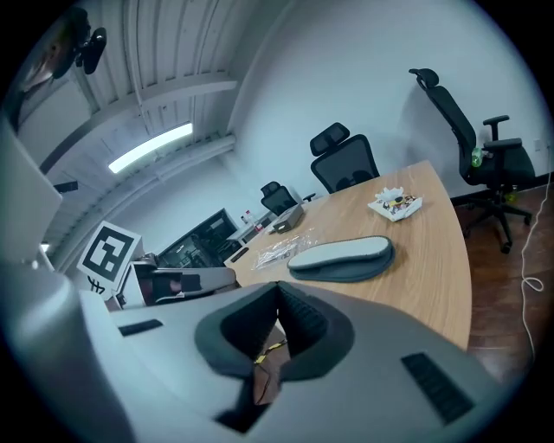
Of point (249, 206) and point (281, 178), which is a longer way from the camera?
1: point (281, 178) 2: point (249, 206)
2
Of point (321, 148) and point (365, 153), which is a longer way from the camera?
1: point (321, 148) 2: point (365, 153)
1
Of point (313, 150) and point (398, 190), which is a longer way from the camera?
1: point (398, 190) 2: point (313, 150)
2
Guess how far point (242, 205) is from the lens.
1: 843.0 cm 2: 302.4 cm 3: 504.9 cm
2
